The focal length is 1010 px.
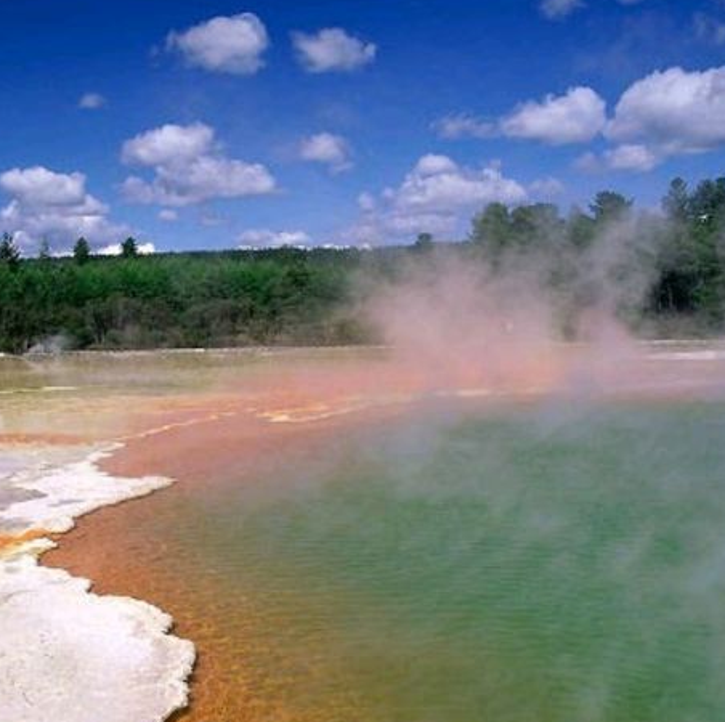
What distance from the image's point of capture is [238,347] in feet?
118

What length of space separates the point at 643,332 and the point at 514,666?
89.0 ft

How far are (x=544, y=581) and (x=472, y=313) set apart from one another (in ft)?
86.1

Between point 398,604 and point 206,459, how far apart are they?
19.8ft

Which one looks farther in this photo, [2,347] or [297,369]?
[2,347]

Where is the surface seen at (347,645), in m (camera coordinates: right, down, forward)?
(-0.09, 1.68, 6.00)

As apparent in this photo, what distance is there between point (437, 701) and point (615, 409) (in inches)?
458

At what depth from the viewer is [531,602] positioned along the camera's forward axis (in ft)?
21.8

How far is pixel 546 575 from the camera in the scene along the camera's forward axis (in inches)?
284

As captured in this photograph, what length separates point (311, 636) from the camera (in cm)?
618

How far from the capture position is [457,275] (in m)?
35.2

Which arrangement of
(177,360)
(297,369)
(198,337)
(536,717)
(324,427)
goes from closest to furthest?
(536,717) < (324,427) < (297,369) < (177,360) < (198,337)

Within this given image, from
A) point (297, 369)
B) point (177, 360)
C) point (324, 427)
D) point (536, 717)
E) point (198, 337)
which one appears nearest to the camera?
point (536, 717)

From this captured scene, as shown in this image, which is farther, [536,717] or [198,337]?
[198,337]

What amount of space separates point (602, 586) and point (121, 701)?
337 cm

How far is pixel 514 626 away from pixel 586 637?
1.47ft

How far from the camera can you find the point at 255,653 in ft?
19.4

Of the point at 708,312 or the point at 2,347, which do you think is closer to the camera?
the point at 708,312

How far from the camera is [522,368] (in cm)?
2402

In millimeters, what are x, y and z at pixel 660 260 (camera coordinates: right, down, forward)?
(9368, -3164, 32003)

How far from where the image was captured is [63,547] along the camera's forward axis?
8.20 metres

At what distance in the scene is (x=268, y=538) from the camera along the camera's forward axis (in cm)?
838

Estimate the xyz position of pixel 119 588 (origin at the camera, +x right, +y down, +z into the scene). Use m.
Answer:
(-1.73, 1.62, 7.20)
